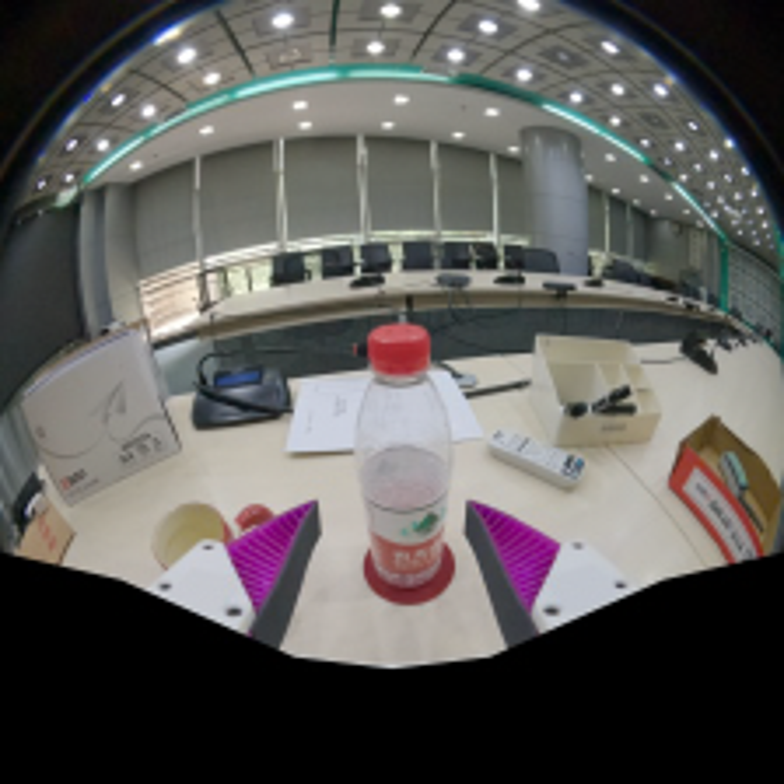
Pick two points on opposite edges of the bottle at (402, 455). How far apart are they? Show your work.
Real span ~ 5.4 cm
Edge pixels: (358, 455), (449, 455)
Span in the image = 449 - 358 = 91 px
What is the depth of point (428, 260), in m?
4.650
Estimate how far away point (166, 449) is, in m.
0.401
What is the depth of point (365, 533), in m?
0.303
